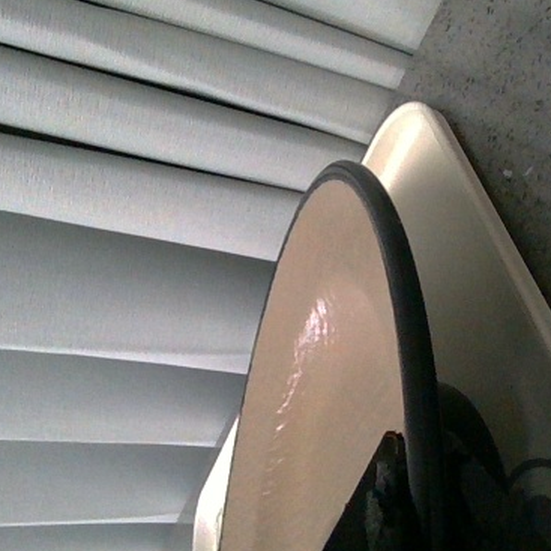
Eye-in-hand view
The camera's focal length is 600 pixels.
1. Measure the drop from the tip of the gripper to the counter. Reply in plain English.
The tips are 6.3 cm up.
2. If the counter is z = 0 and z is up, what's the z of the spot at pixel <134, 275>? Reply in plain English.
It's 9.0 cm up.
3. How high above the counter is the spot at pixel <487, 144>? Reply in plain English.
Its height is 0.0 cm.
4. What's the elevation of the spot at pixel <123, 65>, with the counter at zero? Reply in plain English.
It's 11.7 cm up.
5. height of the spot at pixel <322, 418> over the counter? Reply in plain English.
It's 2.9 cm up.
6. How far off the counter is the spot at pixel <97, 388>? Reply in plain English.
It's 9.6 cm up.
